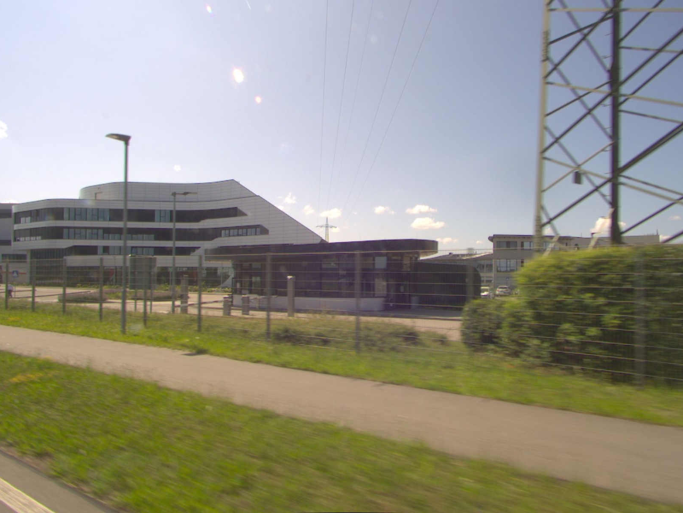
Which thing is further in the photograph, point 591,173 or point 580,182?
point 580,182

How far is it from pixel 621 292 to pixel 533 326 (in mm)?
1914

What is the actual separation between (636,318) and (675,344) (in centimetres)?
83

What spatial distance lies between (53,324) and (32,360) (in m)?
6.75

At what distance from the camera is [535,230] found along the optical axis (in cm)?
1067

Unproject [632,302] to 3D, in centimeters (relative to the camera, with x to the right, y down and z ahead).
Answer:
(470, 72, 669)

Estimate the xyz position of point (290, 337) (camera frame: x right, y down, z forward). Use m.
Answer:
(-1.24, 1.88, 10.15)

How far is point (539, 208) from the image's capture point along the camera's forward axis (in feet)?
35.1

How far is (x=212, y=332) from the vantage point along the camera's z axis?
11.2 metres

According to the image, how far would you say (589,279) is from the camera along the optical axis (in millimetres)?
7092

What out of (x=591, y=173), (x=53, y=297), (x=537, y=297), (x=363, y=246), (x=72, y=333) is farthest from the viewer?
(x=363, y=246)

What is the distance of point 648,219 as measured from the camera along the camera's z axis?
1178 cm

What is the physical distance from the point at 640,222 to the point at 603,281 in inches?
257

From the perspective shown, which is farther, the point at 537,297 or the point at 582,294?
the point at 537,297

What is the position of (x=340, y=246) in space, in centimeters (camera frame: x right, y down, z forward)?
(-10, -69, 2929)

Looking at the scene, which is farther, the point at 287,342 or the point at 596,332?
the point at 287,342

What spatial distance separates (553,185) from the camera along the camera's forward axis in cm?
1109

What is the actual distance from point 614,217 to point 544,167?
3723mm

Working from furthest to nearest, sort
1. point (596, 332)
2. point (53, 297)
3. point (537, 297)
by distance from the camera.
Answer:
1. point (53, 297)
2. point (537, 297)
3. point (596, 332)

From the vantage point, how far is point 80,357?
769 centimetres

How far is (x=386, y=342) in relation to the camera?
9.98 m

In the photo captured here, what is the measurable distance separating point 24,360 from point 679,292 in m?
10.8

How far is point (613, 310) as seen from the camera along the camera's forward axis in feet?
22.5
